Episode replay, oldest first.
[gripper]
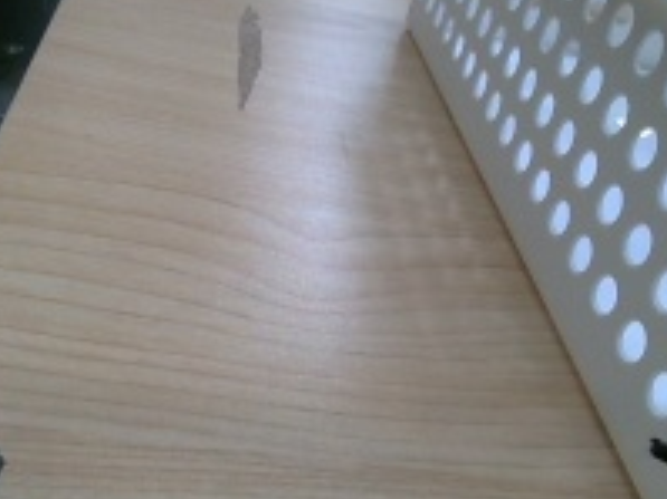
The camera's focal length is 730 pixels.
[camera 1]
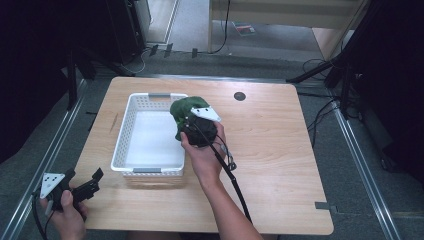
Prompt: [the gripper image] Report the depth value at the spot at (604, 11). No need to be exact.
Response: 0.21 m

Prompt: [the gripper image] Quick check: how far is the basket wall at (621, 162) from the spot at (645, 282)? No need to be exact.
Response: 0.03 m

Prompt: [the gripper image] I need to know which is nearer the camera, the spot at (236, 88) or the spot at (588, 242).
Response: The spot at (588, 242)

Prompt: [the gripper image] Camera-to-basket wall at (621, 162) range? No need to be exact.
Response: 0.19 m

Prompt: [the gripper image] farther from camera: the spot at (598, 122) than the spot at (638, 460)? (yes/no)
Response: Yes

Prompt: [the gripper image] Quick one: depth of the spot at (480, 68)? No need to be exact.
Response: 0.28 m

